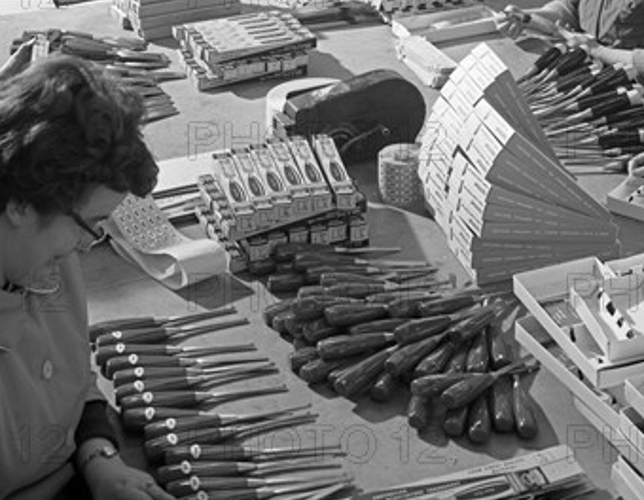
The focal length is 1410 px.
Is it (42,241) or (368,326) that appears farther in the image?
(368,326)

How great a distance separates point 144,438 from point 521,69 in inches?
103

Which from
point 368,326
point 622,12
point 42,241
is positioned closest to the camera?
point 42,241

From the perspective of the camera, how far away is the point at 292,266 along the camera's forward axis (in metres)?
4.11

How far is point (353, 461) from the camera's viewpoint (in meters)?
3.36

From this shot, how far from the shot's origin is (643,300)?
3547 mm

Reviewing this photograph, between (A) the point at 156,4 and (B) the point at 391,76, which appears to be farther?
(A) the point at 156,4

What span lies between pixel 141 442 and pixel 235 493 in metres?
0.36

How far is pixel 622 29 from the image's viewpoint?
563 cm

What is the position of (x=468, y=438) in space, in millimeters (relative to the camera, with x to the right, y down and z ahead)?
(354, 455, 3399)

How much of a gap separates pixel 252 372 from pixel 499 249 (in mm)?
797

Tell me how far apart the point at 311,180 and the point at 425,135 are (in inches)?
15.0

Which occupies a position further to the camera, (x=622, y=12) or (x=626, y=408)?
(x=622, y=12)

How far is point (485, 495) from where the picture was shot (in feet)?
9.90

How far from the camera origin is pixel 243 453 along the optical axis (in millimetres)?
3350

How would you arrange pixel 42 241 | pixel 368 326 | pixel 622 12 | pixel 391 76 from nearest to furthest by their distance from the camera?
pixel 42 241 → pixel 368 326 → pixel 391 76 → pixel 622 12

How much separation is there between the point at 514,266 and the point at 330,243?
0.58 metres

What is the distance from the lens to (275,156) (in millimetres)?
4291

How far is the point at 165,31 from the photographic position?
5.84m

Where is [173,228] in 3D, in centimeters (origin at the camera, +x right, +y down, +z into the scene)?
(-45, -7, 428)

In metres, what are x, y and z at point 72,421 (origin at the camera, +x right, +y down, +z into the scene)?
(-0.57, 0.39, 3.27)

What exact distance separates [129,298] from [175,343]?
0.31m

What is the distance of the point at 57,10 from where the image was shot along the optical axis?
20.5 feet
